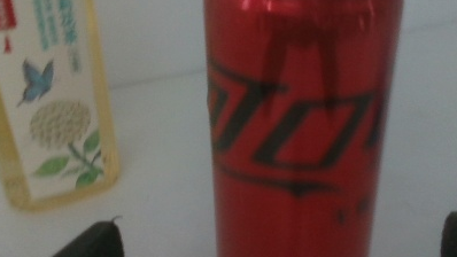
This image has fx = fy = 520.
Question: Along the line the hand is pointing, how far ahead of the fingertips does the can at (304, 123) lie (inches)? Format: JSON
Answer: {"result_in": 1.6}

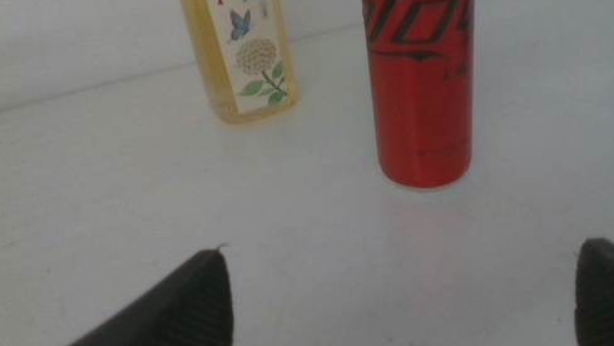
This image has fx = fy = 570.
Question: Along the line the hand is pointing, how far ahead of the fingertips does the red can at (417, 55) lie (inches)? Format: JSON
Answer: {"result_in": 6.8}

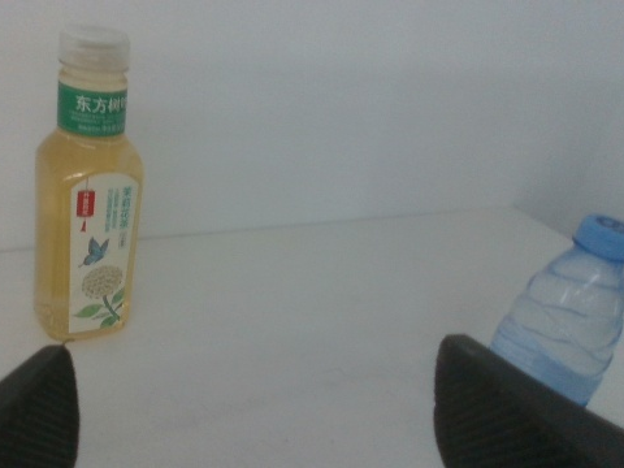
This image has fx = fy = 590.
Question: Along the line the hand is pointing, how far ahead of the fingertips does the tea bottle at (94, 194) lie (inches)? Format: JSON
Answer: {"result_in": 9.7}

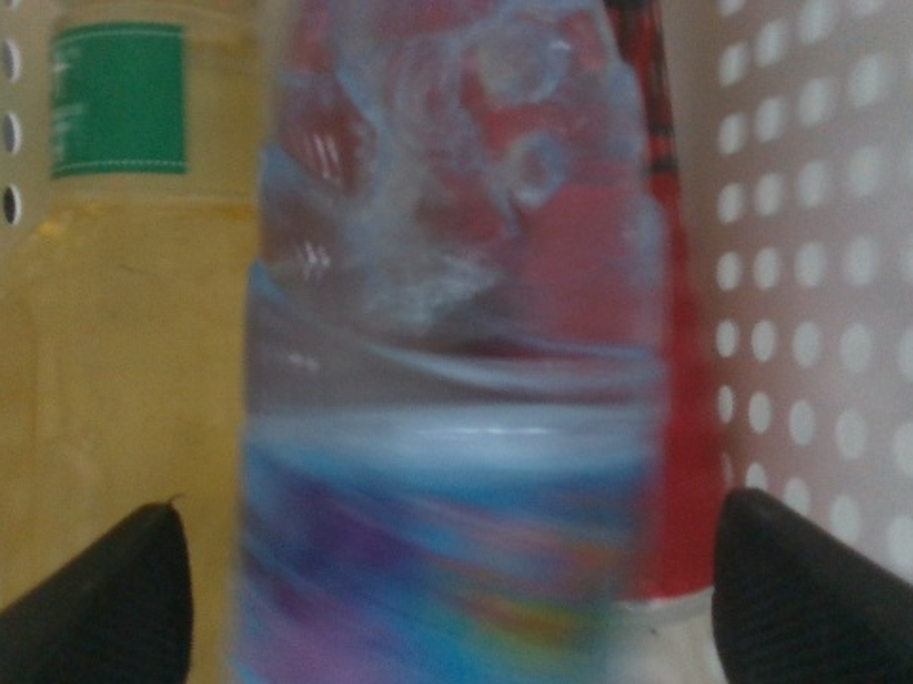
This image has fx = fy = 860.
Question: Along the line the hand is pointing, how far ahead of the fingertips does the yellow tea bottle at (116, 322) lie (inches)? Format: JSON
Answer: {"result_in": 2.4}

